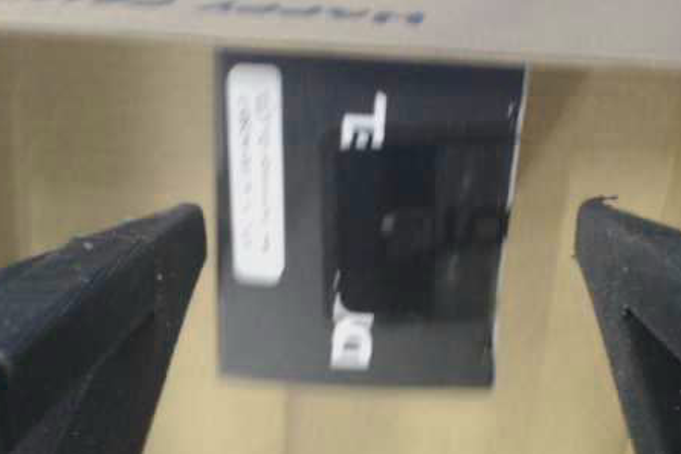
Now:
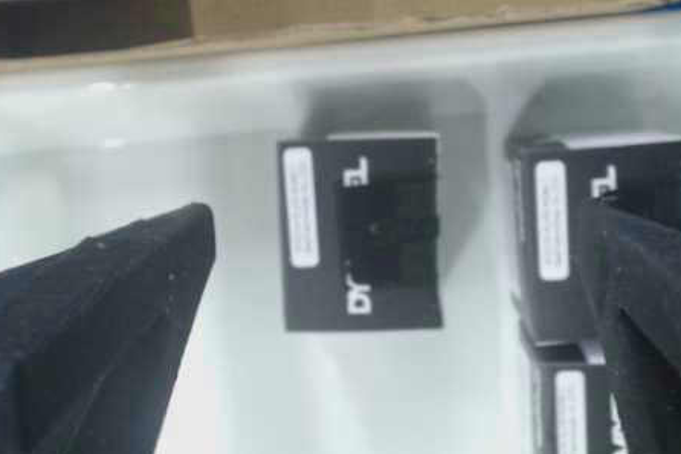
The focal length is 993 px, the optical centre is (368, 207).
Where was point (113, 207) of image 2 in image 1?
out of view
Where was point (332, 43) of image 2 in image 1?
out of view
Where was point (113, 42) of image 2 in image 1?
out of view
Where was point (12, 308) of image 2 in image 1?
on the gripper
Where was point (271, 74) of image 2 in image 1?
out of view
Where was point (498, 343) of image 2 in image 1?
out of view
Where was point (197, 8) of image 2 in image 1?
out of view
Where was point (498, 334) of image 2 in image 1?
out of view
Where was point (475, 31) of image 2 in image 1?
out of view
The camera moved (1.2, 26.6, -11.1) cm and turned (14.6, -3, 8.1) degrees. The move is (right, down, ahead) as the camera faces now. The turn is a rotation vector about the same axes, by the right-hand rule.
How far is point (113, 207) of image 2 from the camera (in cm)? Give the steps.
Same point in image 1: out of view, so can't triangulate
Estimated depth ≈ 35.1 cm
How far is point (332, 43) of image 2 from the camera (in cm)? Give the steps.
Same point in image 1: out of view, so can't triangulate
Estimated depth ≈ 29.3 cm
